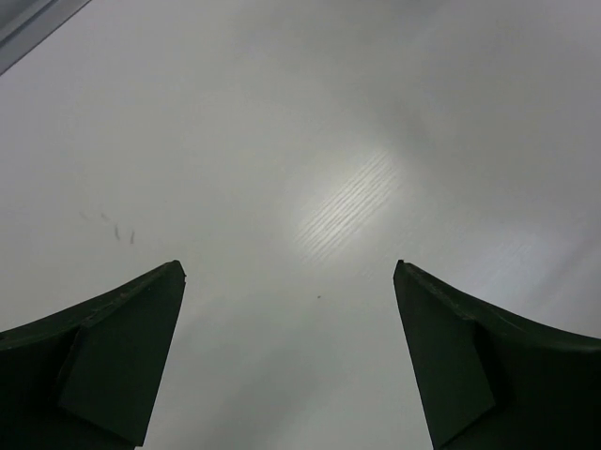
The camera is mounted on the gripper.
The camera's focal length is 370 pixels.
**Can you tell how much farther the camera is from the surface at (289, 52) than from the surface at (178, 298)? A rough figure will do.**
roughly 259 millimeters

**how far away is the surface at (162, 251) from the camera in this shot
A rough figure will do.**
roughly 373 millimeters

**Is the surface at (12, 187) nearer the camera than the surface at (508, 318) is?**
no

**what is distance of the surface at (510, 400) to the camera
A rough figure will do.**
roughly 68 millimeters

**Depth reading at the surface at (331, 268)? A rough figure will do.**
roughly 376 millimeters

